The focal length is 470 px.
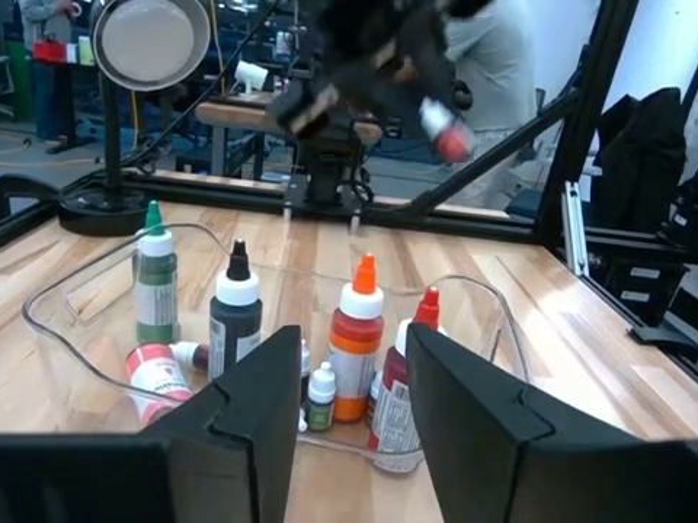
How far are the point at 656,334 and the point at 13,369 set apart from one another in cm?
62.5

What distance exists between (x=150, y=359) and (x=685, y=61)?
12.540 ft

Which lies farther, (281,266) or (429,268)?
(429,268)

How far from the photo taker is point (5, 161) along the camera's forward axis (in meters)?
3.42

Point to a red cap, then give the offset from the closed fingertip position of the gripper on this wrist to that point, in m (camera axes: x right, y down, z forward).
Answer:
(428, 307), offset (0.042, 0.006, 0.160)

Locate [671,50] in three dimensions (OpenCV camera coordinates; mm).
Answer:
(2069, -1365, 3180)

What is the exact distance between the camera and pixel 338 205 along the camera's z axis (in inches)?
29.72

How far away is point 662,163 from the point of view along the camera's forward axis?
2092 millimetres

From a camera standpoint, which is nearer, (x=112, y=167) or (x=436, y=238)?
(x=112, y=167)

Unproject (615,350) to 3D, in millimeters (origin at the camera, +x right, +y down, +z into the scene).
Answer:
(275, 93, 505)

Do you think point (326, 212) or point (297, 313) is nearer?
point (297, 313)

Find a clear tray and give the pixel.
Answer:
[51, 311]

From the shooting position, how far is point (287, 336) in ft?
0.32

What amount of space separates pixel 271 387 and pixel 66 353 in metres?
0.36

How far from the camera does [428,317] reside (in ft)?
0.89

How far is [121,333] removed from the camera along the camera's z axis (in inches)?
15.54

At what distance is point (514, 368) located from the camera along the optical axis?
17.41 inches

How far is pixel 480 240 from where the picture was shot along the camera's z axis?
2.600ft

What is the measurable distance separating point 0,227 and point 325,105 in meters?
0.43
